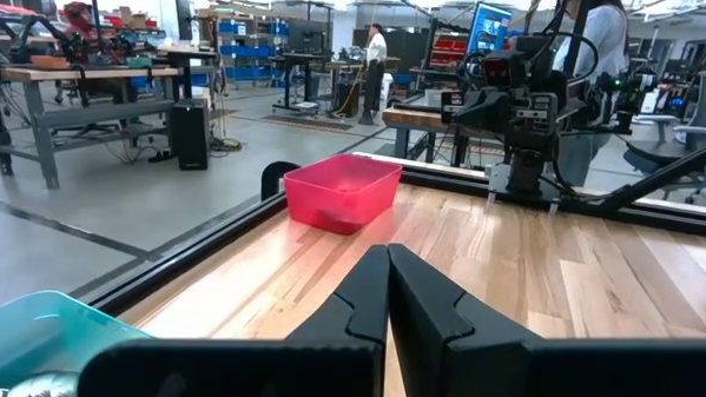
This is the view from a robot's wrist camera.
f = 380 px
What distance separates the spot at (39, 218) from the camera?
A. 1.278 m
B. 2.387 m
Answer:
B
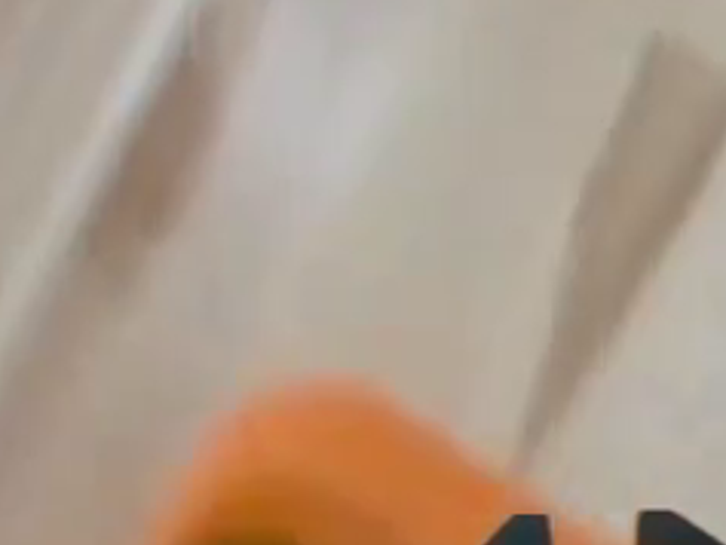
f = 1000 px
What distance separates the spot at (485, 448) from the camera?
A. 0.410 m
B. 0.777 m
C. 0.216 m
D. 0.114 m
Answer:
C
